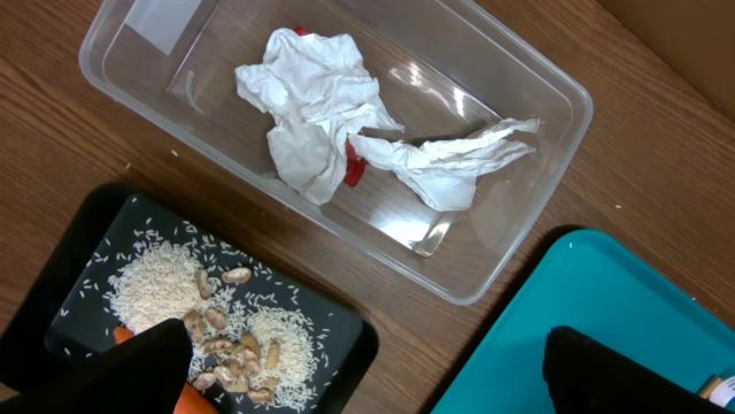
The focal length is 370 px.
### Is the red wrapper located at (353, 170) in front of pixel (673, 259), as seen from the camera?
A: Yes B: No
A: Yes

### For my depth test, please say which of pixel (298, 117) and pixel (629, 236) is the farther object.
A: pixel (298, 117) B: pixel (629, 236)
B: pixel (629, 236)

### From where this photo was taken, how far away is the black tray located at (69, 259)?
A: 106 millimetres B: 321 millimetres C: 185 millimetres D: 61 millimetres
B: 321 millimetres

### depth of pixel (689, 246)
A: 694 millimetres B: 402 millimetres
B: 402 millimetres

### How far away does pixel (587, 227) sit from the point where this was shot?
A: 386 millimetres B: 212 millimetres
A: 386 millimetres

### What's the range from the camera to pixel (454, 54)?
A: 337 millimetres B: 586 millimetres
A: 337 millimetres

